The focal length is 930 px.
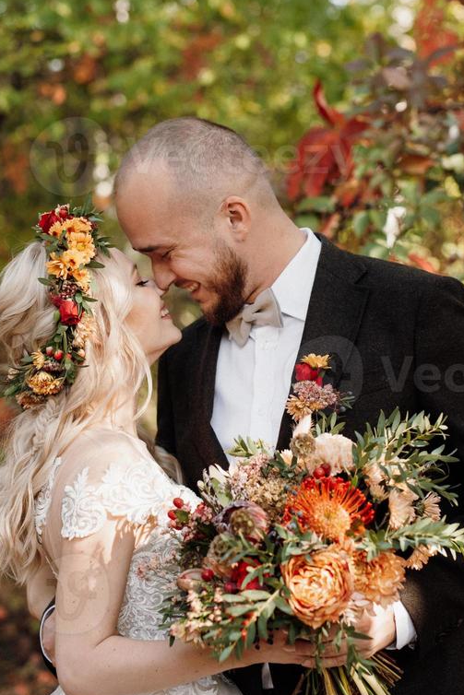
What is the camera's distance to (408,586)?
7.52 ft

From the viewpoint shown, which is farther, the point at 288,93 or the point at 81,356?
the point at 288,93

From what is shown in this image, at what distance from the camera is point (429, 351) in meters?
2.49

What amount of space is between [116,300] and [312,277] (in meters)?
0.59

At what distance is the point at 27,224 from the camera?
25.9 ft

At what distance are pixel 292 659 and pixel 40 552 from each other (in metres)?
1.06

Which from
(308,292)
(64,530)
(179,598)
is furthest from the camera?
(308,292)

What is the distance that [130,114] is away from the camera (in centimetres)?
763

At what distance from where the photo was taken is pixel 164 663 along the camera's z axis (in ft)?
7.17

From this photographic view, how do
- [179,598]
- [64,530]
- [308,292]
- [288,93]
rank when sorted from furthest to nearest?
[288,93] > [308,292] > [64,530] > [179,598]

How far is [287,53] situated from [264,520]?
6006 mm

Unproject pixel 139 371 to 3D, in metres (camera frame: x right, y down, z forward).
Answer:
(-0.28, 0.07, 2.80)

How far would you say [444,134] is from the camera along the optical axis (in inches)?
145

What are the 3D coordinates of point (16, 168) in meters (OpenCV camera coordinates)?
(-1.64, -1.36, 7.18)

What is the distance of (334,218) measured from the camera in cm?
370

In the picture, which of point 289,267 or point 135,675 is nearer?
point 135,675

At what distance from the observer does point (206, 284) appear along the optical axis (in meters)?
2.85

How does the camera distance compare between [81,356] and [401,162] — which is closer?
[81,356]

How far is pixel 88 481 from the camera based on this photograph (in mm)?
2405

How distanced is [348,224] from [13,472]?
5.63 feet

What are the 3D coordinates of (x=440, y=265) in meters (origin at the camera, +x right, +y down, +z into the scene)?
(0.94, -0.37, 4.20)

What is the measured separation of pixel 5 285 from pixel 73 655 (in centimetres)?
107

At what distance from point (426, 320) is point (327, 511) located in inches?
33.2
